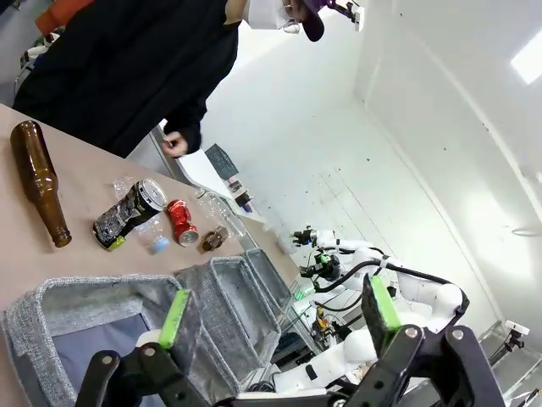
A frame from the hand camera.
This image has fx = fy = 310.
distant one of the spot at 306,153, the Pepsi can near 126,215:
spot at 306,153
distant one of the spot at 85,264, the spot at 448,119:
spot at 448,119
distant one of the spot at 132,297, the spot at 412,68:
spot at 412,68
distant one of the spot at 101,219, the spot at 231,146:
spot at 231,146
